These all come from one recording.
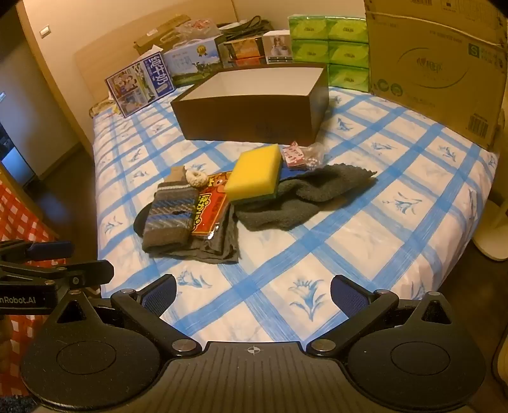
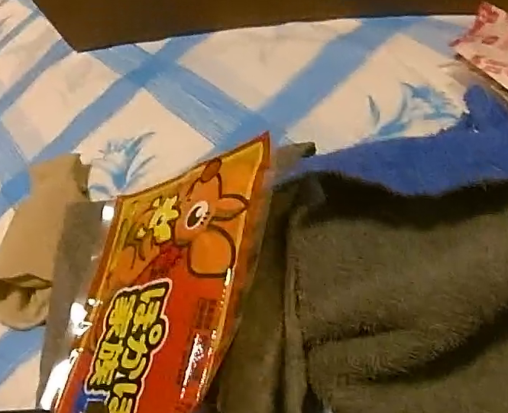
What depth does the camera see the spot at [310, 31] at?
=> 31.8 centimeters
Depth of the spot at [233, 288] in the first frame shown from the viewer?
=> 30.8 centimeters
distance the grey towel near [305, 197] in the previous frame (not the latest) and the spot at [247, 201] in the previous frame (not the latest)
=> 8.7 centimeters
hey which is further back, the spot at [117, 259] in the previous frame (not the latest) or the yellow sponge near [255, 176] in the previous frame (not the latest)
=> The spot at [117, 259] in the previous frame (not the latest)
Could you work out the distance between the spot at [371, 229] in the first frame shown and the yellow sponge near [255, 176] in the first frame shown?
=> 18.5 centimeters
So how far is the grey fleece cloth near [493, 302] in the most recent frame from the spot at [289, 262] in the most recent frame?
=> 7.2 centimeters
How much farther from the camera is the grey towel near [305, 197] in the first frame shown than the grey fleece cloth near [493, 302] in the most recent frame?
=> 20.0 centimeters
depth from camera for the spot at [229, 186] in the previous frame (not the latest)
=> 34.1 centimeters
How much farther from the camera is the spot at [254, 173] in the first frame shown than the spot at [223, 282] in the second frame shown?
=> 15.4 centimeters
